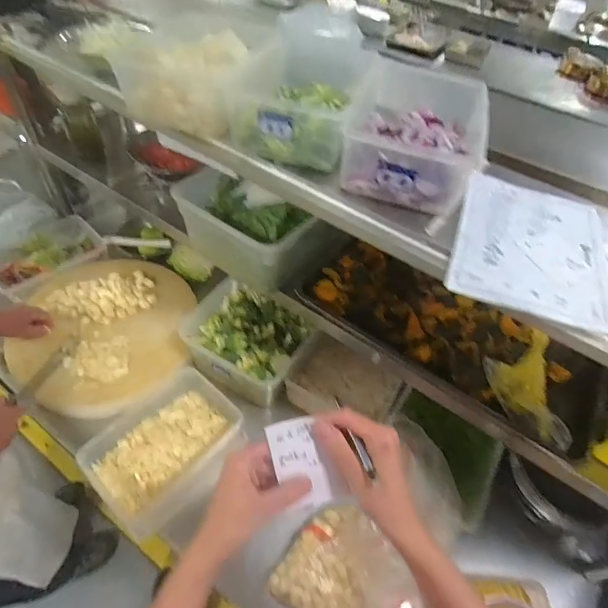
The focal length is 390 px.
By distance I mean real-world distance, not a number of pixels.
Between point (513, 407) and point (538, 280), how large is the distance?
278 millimetres

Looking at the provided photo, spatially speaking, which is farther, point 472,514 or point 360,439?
point 472,514

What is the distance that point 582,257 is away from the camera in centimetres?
55.7

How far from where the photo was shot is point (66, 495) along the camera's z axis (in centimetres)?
149.8

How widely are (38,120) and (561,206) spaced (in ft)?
4.645

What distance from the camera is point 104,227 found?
1676 millimetres

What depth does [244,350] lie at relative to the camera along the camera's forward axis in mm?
967

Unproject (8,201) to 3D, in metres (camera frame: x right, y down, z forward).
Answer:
(-1.010, -0.351, 1.333)

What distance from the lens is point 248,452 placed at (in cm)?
42.8

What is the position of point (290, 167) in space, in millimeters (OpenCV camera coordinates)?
(-22, -227, 645)

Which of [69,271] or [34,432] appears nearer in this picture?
[69,271]

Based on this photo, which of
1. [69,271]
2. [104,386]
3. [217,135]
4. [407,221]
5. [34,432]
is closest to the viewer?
[407,221]

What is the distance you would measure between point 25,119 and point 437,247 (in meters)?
1.197

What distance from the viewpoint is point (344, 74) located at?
0.918 m

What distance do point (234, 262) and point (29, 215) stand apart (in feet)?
2.814

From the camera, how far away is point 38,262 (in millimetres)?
1180

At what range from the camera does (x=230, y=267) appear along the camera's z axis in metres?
0.833

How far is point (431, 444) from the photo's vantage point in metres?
0.836

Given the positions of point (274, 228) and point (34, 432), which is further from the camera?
point (34, 432)

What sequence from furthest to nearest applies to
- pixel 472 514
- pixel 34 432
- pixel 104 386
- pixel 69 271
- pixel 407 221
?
pixel 34 432
pixel 69 271
pixel 104 386
pixel 472 514
pixel 407 221

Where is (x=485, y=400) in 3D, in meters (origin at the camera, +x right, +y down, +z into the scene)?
(0.336, 0.178, 0.723)

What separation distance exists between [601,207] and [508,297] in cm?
32.3

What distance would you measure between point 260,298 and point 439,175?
657 mm
